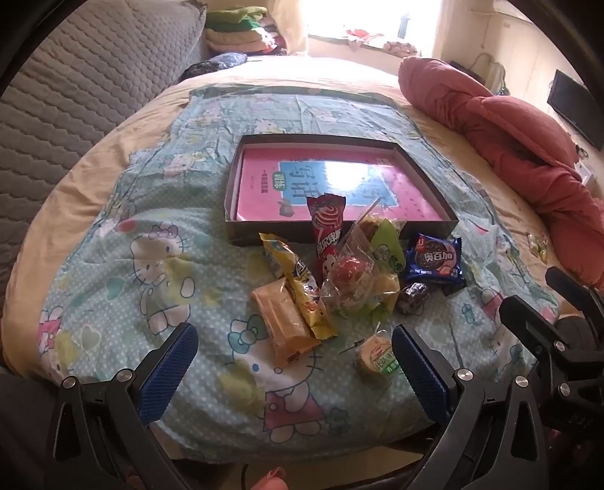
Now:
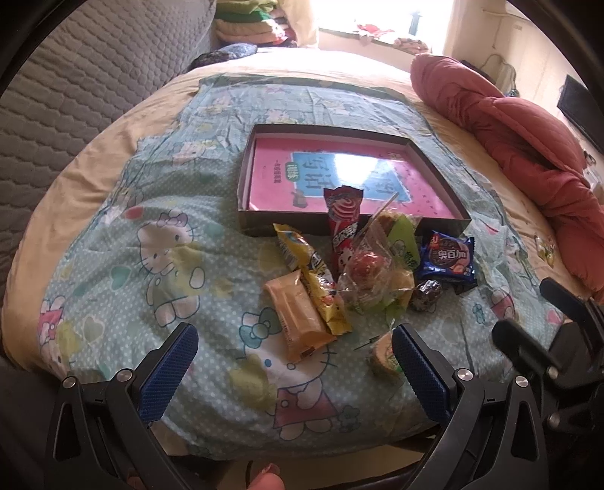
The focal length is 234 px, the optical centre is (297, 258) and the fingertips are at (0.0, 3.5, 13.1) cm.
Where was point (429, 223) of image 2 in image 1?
[415, 226]
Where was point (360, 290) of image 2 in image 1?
[343, 295]
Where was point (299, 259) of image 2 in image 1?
[284, 267]
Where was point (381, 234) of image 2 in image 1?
[363, 240]
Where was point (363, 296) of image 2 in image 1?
[346, 301]
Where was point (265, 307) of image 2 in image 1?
[252, 314]
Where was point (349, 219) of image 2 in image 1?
[332, 226]
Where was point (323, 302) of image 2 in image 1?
[307, 308]
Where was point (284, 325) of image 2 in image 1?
[270, 331]
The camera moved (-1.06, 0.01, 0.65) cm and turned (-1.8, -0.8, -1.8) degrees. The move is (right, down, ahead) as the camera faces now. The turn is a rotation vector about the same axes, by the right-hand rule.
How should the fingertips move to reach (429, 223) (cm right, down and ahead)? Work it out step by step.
In image 1: (415, 226)
Lens distortion: too large to triangulate
Depth by eye ≈ 24.5 cm
Right of the camera ≈ 15.8 cm
Down from the camera ≈ -4.2 cm
From the fingertips = (right, down, depth) - fingertips = (15.8, -4.2, 24.5) - (0.0, 3.5, 13.1) = (15.8, -7.7, 11.4) cm
Between the fingers? no
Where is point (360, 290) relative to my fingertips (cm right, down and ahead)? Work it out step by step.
In image 1: (343, 295)
Lens distortion: too large to triangulate
Depth by eye ≈ 17.0 cm
Right of the camera = (x - centre x) * depth / focal length = (360 - 297) * 17.0 / 234 = 4.6 cm
Down from the camera = (y - centre y) * depth / focal length = (290 - 258) * 17.0 / 234 = 2.3 cm
From the fingertips = (right, down, depth) - fingertips = (4.6, 2.3, 17.0) - (0.0, 3.5, 13.1) = (4.6, -1.2, 3.9) cm
Between the fingers? no
